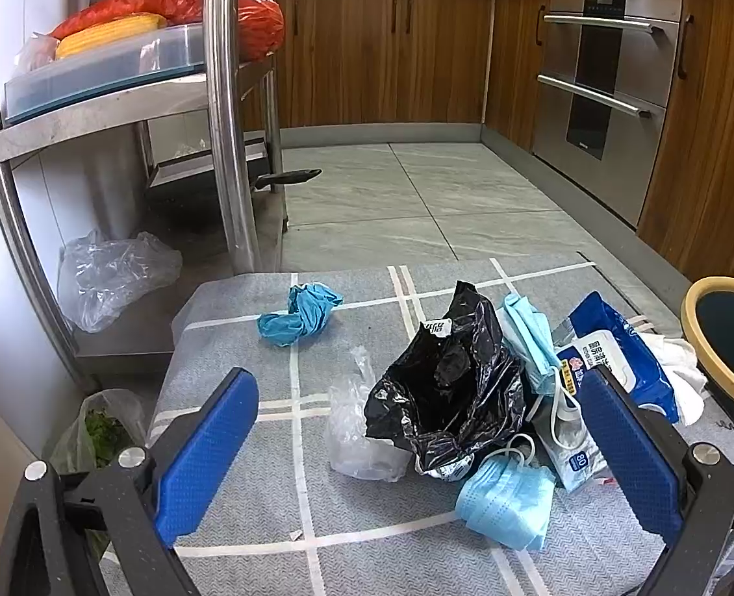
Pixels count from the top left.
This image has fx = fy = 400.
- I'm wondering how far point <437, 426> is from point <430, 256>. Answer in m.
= 0.731
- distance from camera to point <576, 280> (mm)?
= 447
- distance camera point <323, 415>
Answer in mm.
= 316
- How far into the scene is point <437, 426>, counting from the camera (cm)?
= 23.5
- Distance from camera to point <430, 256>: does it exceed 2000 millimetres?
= No
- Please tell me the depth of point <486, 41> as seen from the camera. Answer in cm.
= 141.5
